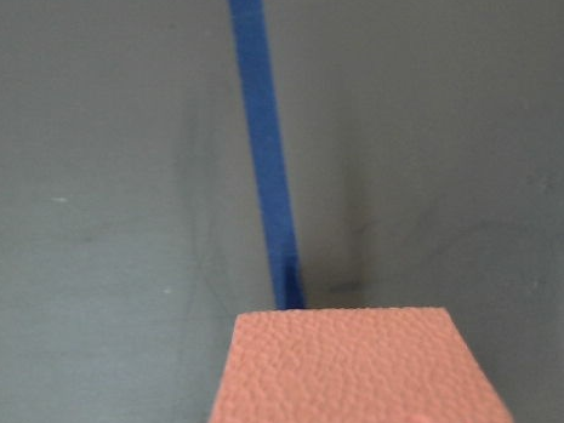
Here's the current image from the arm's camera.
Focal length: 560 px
Point column 396, row 125 — depth? 193 millimeters
What distance is there between point column 527, row 193 and point column 320, row 178? 72 millimeters
what is distance of point column 86, row 255 to the camera 209 millimeters
I need to know if point column 320, row 178 is closer than 130 millimeters to the camera. no
Please report the distance between the lens and point column 220, row 118. 197 millimeters
Measure point column 220, row 118 to point column 396, row 125, straight line. 61 millimeters
What distance separates point column 336, row 190 from the camera? 198 millimeters
